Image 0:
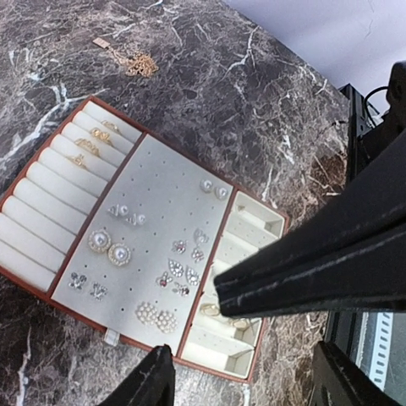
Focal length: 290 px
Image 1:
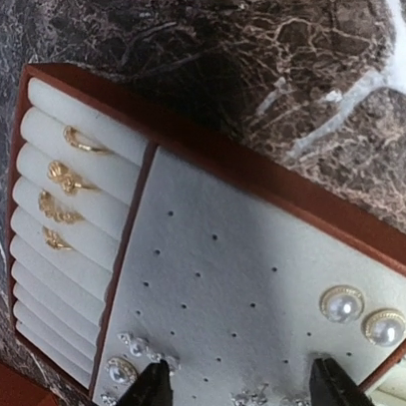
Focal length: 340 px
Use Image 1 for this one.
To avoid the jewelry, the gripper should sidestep right.
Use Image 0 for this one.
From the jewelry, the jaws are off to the right as seen in the photo.
